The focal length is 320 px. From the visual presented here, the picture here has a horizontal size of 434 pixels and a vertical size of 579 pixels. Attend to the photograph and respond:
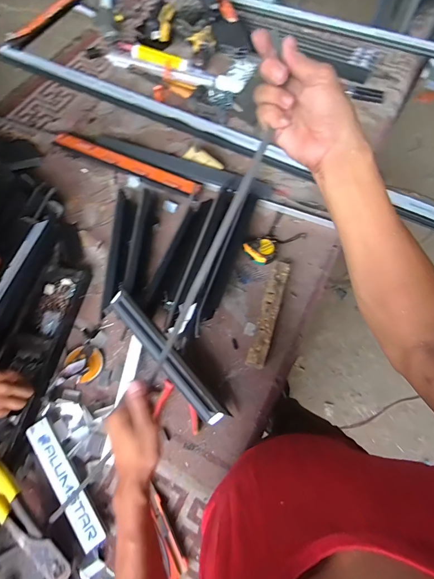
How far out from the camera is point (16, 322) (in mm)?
717

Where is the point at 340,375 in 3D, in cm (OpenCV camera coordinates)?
(52.2, 36.3, 136.2)

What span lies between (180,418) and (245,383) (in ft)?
0.501

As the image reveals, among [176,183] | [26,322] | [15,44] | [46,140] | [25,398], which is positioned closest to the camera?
[25,398]

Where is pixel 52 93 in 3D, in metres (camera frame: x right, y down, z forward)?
(-0.533, -0.634, 1.044)

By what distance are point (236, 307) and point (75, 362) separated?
372 millimetres

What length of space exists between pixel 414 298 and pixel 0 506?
70.0cm

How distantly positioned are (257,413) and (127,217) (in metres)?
0.565

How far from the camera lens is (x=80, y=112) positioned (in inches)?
39.78

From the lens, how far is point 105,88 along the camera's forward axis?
103.1 centimetres

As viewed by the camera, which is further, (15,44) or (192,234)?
(15,44)

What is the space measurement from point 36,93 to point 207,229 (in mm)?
789

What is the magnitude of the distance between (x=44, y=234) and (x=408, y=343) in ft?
2.520

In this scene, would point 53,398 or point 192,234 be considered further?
point 192,234

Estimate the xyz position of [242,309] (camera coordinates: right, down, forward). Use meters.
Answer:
(0.060, 0.046, 0.763)

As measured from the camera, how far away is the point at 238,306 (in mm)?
766

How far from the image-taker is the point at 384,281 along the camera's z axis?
0.352 meters

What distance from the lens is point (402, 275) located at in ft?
1.122

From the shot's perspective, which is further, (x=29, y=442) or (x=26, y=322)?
(x=26, y=322)

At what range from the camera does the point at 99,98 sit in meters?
1.028

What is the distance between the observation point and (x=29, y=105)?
101.7 centimetres

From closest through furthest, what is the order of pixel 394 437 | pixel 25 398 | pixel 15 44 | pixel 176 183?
pixel 25 398 → pixel 176 183 → pixel 15 44 → pixel 394 437

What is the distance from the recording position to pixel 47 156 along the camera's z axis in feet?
3.108
